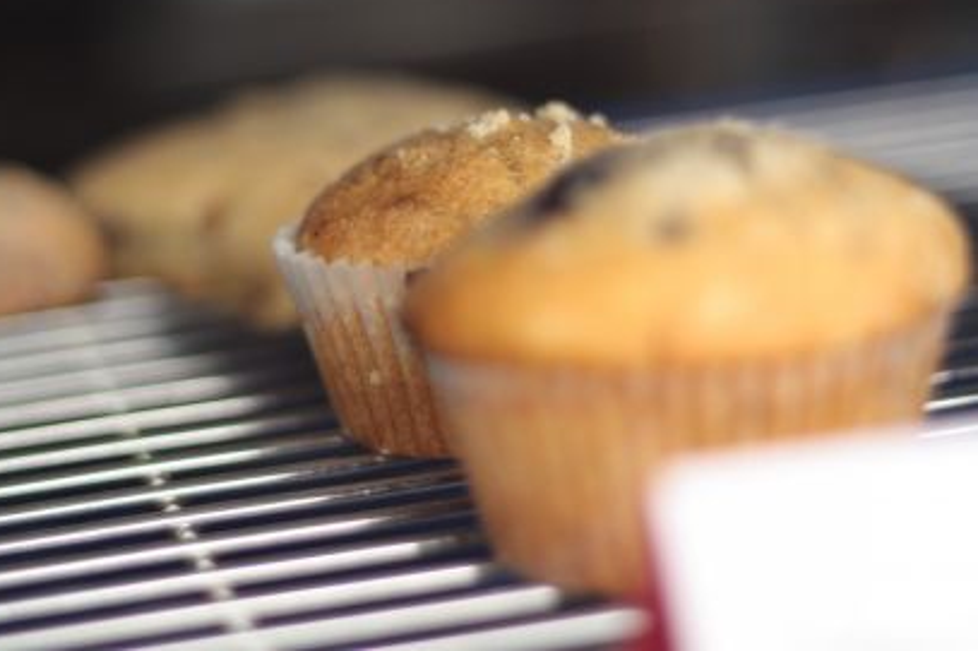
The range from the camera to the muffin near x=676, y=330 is 37.5 cm.
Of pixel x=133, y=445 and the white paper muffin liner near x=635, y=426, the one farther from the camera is pixel x=133, y=445.
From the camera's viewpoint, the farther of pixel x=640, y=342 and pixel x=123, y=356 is pixel x=123, y=356.
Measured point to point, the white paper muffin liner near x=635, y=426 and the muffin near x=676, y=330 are 2.3 cm apart.
